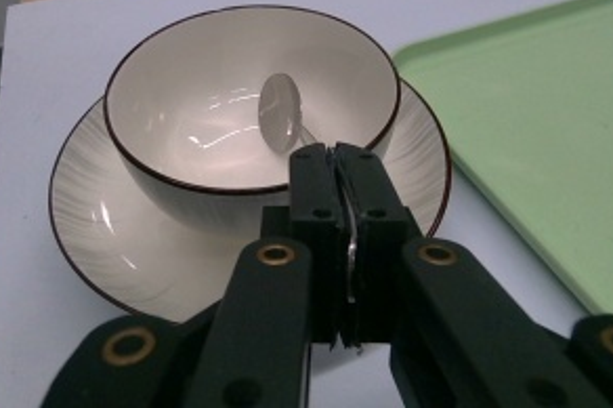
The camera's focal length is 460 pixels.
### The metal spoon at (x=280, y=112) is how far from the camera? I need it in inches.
Roughly 8.3 inches from the viewpoint.

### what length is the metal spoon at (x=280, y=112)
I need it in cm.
It's 3.7 centimeters long.

